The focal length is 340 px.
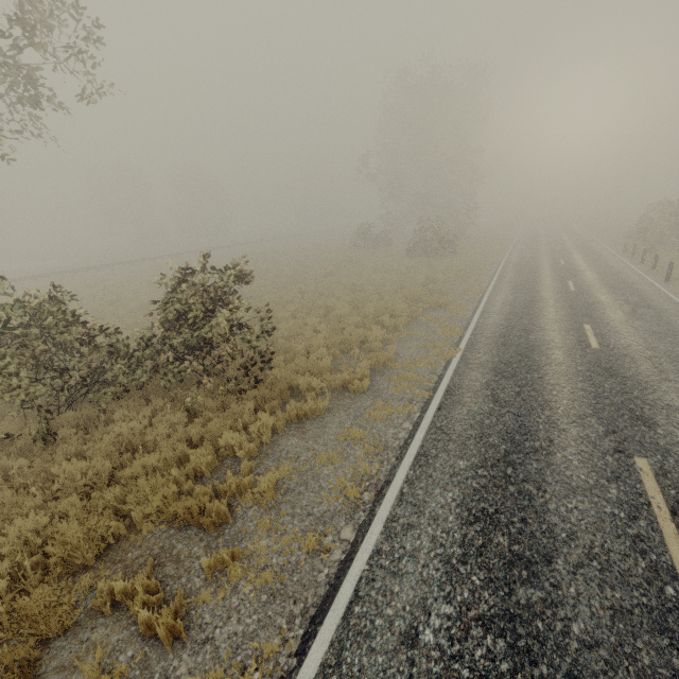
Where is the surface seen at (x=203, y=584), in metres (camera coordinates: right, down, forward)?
(-1.84, 3.31, 4.59)

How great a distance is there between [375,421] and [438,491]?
7.57 feet

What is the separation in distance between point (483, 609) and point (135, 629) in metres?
4.16

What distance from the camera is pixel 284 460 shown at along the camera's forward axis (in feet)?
22.2

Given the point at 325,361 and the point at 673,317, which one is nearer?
the point at 325,361

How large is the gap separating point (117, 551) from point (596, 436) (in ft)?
27.8

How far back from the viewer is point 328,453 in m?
6.89

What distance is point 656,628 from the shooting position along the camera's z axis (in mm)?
3572

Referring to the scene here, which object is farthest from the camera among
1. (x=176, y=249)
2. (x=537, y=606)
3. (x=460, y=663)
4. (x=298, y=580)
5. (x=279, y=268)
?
(x=176, y=249)

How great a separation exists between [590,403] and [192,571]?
8218 millimetres

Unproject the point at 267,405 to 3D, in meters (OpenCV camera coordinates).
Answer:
(-1.81, 1.68, 8.60)

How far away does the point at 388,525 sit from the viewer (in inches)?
199

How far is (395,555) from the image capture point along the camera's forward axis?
460 cm

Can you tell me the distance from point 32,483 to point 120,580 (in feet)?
12.3

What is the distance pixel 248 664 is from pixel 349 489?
2.54m

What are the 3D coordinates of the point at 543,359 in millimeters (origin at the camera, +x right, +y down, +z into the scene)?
(5776, 555, 9602)

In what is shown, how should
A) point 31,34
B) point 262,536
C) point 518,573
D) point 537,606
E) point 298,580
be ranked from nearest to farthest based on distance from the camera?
point 537,606, point 518,573, point 298,580, point 262,536, point 31,34

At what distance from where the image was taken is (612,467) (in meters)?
5.68

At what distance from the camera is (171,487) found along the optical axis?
18.6 feet

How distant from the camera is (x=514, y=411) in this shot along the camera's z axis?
7.41 metres

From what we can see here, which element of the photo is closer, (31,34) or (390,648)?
(390,648)

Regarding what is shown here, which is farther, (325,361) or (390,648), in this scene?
(325,361)
